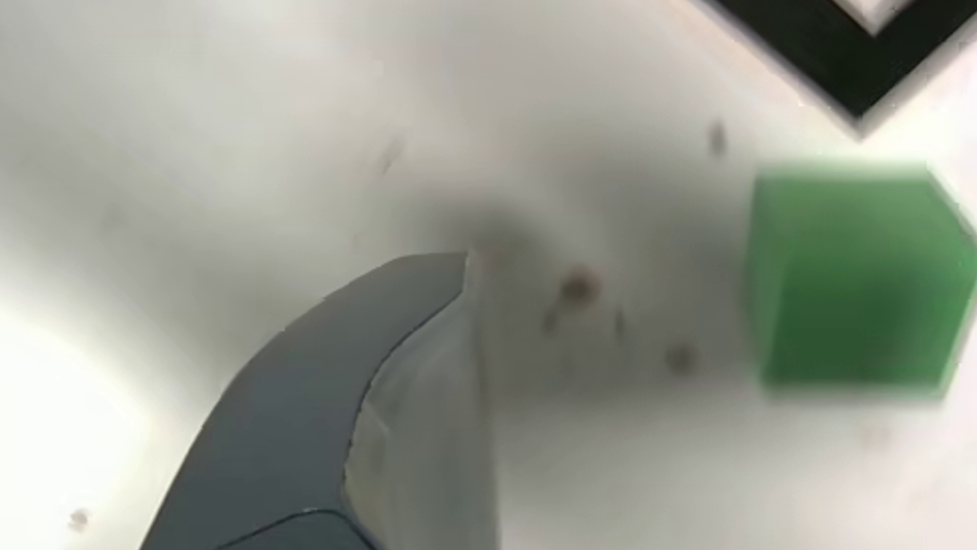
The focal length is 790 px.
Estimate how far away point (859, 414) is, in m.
0.238
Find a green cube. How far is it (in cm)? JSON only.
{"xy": [867, 261], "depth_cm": 16.1}
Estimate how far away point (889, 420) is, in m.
0.238
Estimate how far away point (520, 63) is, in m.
0.184
